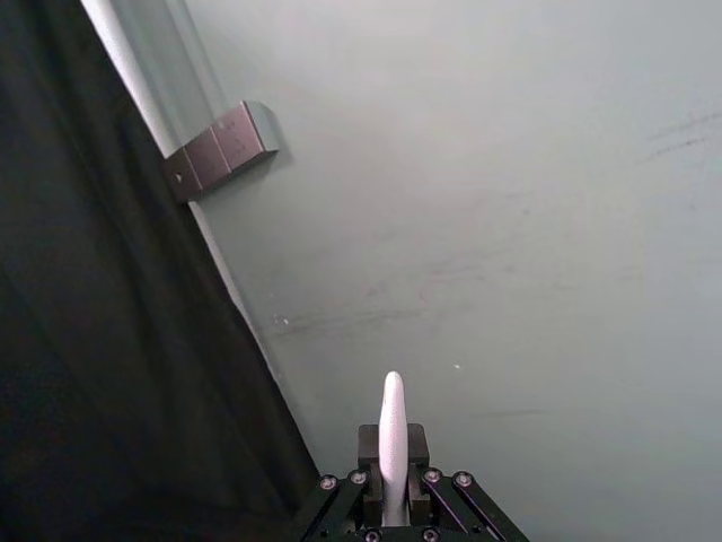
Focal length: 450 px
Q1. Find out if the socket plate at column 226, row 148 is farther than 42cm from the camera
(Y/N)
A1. Y

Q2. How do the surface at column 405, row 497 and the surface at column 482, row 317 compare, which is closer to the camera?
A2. surface at column 405, row 497

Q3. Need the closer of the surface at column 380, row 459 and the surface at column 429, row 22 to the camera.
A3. surface at column 380, row 459

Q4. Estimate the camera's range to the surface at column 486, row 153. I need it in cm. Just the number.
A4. 59.2

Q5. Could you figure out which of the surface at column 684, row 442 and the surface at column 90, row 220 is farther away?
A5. surface at column 90, row 220

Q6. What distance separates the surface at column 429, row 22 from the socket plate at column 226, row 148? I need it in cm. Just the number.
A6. 38.9

